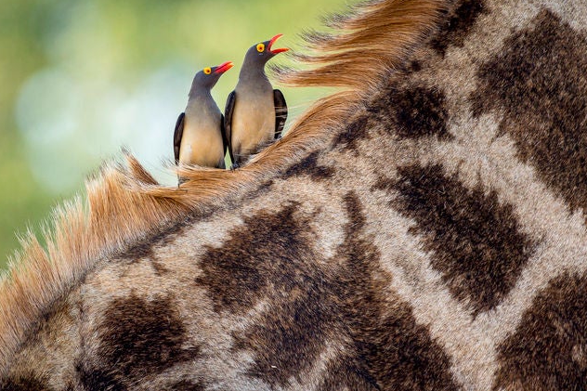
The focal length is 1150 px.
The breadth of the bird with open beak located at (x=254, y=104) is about 59mm.
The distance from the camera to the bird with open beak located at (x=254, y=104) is 1134mm.
